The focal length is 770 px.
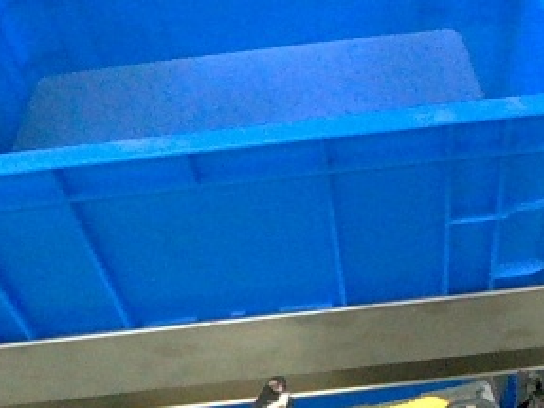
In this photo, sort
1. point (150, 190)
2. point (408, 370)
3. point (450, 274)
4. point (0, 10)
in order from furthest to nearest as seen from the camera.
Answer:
point (0, 10)
point (408, 370)
point (450, 274)
point (150, 190)

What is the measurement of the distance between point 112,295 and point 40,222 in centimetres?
6.6

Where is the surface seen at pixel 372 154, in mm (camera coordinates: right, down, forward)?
(51, -25, 386)

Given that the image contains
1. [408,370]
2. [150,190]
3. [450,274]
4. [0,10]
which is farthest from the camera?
[0,10]

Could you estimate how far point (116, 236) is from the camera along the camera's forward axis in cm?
43.1

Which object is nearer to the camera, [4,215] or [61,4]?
[4,215]

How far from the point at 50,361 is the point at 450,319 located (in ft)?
0.84

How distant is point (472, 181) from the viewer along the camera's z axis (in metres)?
0.41

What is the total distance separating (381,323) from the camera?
0.48 m

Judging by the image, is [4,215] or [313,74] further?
[313,74]

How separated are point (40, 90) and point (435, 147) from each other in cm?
43.6

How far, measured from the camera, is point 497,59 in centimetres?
55.0

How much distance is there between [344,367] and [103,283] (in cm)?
16.7

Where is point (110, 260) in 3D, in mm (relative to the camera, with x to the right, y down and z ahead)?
(-91, 33, 446)

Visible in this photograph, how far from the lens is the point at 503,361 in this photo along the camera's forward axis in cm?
51.4

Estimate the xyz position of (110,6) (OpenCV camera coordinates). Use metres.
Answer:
(-0.135, -0.167, 0.670)

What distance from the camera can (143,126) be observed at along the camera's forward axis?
0.65 meters

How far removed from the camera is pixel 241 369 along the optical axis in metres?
0.51

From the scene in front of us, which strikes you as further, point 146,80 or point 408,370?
point 146,80

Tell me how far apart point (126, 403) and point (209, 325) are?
4.56 inches

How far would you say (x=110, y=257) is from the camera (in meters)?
0.45

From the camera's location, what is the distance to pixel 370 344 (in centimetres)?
49.3

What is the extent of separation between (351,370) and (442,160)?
193 mm
